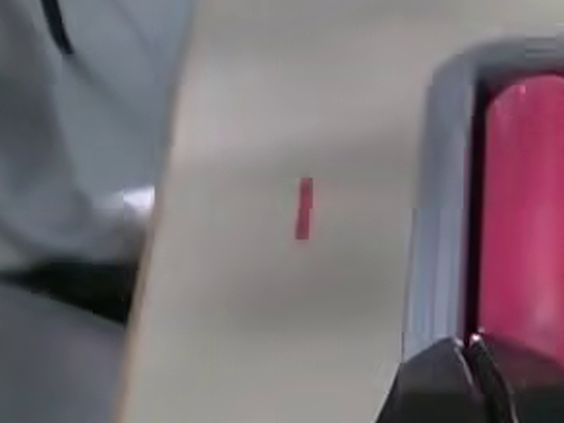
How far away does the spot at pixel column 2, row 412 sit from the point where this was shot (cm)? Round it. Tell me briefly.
Somewhere near 27 cm.
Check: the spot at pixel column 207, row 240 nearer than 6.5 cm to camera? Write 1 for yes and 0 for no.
0
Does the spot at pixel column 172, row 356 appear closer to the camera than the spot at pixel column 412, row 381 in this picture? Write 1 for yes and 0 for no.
0
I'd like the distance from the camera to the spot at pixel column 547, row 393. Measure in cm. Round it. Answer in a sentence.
I'd estimate 8 cm.
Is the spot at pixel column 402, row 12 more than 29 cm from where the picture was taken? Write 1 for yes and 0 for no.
0
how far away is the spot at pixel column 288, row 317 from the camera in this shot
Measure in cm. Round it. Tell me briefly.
14 cm or so.
